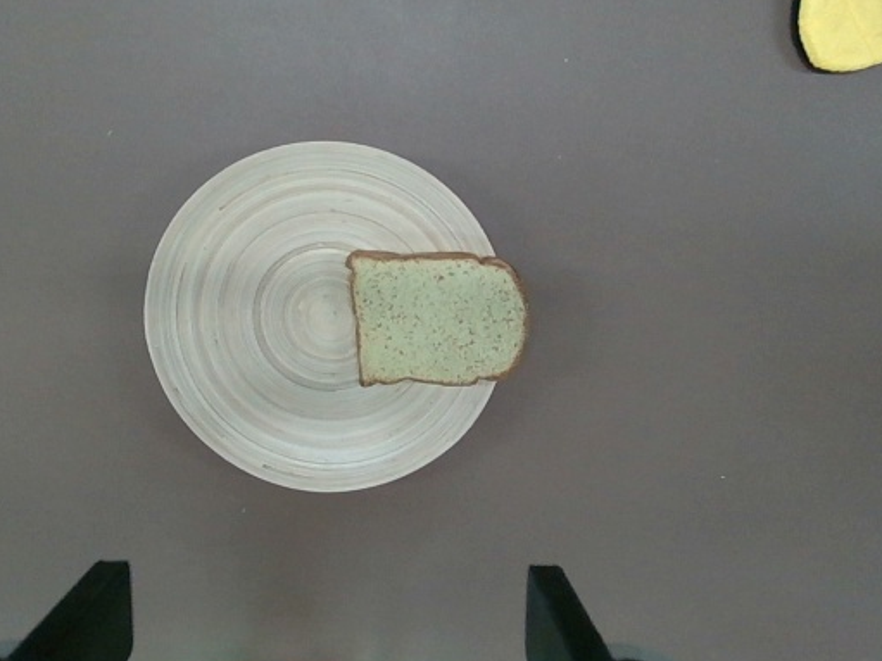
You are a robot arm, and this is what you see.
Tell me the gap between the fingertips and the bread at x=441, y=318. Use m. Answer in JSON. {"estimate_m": 0.387}
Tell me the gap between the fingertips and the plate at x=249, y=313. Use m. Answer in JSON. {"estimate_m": 0.427}
